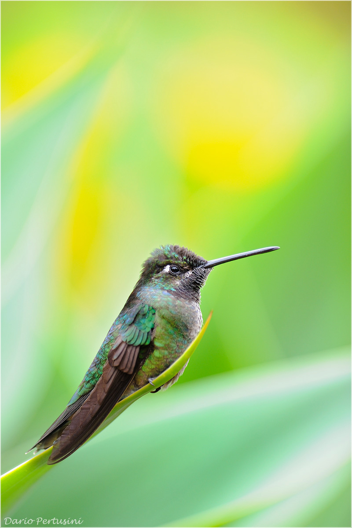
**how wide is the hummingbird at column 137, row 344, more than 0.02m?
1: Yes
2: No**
1

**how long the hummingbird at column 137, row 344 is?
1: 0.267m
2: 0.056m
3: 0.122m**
3

